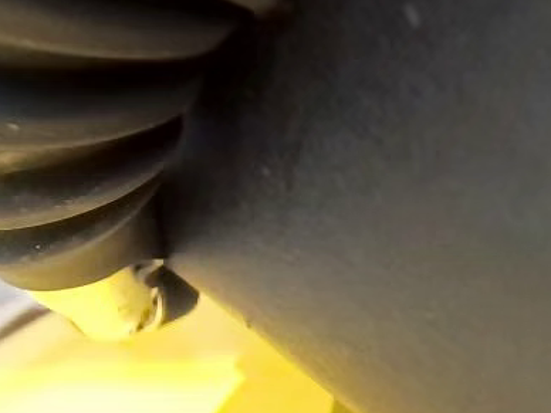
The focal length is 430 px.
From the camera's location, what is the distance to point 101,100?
51mm

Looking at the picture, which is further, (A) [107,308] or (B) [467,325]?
(A) [107,308]

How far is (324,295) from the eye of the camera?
0.062 m

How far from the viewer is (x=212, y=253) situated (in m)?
0.070

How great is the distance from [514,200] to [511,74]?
0.012m

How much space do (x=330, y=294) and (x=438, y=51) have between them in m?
0.034

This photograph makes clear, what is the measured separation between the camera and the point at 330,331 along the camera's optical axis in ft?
0.213

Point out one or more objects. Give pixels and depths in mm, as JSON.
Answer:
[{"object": "dark housings", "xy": [528, 233], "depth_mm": 42}]

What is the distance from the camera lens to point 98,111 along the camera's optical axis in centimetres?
5.0

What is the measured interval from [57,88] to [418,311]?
5.0cm

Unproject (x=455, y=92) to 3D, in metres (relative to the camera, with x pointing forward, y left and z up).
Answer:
(0.043, -0.018, 0.011)

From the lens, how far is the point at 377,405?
0.068m

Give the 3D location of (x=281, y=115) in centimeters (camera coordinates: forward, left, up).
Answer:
(5.6, -0.1, 1.2)

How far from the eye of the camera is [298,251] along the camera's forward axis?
0.061 metres

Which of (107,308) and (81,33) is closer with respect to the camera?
(81,33)

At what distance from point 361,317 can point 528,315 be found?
0.022m

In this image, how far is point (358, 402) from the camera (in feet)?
0.235
